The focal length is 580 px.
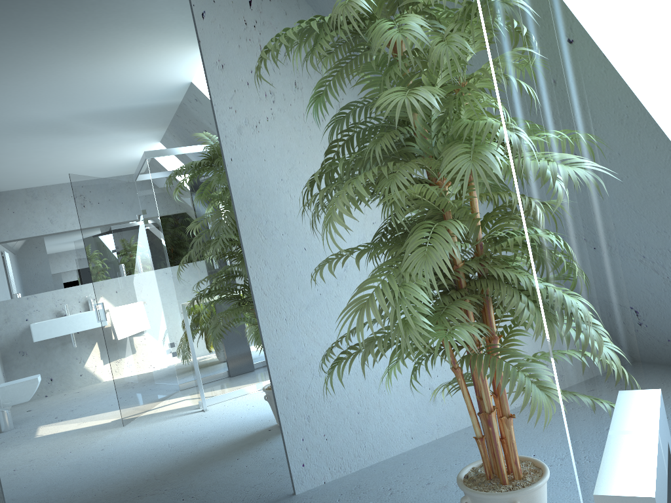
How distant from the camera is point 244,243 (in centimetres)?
261

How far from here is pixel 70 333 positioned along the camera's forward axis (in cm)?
231

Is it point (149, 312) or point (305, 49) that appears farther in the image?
point (149, 312)

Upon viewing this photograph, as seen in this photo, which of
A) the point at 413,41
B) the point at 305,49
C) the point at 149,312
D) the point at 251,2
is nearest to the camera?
the point at 413,41

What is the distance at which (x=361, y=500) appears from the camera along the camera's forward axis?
243 cm

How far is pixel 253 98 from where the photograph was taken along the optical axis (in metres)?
2.68

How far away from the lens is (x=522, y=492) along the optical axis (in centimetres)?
168

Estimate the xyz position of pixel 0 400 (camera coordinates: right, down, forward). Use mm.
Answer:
(-1266, 564, 2200)

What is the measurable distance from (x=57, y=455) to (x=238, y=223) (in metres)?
1.18

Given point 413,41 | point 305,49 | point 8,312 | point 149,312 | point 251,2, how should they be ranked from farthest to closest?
point 251,2 > point 149,312 > point 8,312 > point 305,49 > point 413,41

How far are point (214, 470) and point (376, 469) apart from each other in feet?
2.45

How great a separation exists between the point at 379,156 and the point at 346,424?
147 centimetres

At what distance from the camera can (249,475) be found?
2559 mm

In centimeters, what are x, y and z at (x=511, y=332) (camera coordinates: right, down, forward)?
(56, 26, 185)

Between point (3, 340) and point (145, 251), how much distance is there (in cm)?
62

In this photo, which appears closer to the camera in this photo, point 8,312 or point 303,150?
point 8,312

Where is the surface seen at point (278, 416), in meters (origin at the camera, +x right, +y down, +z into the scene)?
(-0.26, 0.75, 2.63)

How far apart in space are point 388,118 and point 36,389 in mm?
1683

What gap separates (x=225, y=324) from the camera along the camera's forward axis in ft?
8.42

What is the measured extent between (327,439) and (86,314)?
1205 millimetres

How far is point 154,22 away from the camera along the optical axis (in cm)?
254

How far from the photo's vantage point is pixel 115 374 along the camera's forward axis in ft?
7.77
